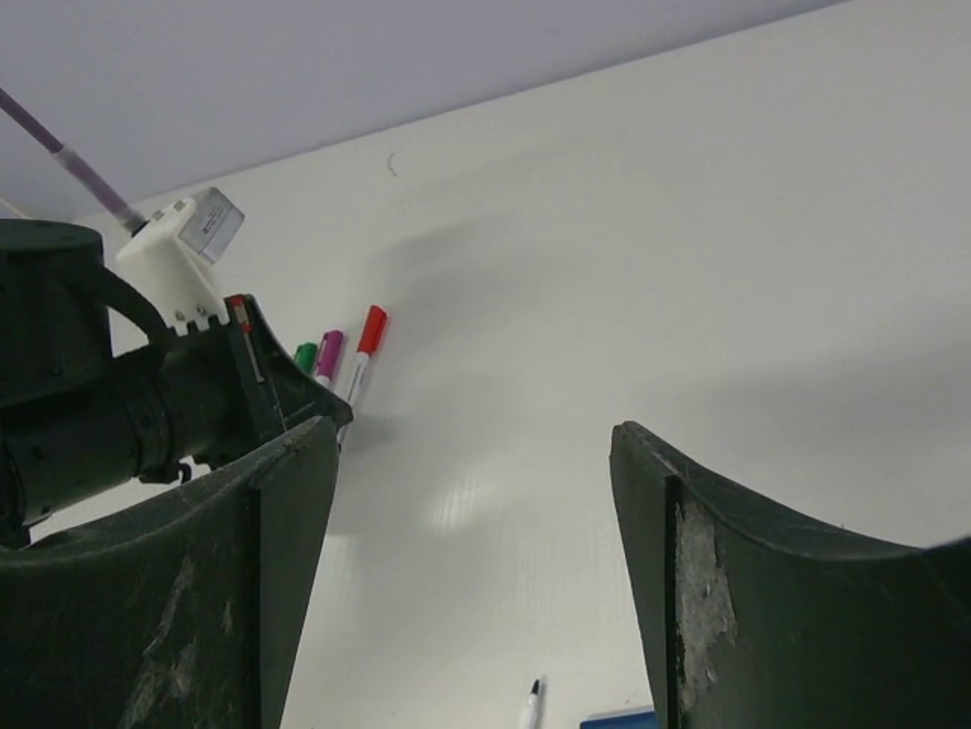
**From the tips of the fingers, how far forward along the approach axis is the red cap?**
Along the gripper's pointing direction, the red cap lies ahead of the fingertips by 22.8 cm.

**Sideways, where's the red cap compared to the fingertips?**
Centering the tool tip on the red cap calls for a sideways translation of 9.0 cm left.

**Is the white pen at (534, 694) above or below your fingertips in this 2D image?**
The white pen at (534, 694) appears below the fingertips in the 2D image.

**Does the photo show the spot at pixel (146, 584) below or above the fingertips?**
The spot at pixel (146, 584) appears below the fingertips in the photo.

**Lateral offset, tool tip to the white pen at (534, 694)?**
With respect to the gripper tips, the lateral displacement of the white pen at (534, 694) is 2.2 cm right.

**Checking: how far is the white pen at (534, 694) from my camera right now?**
From the viewpoint of this photo, the white pen at (534, 694) is 29.6 cm away.

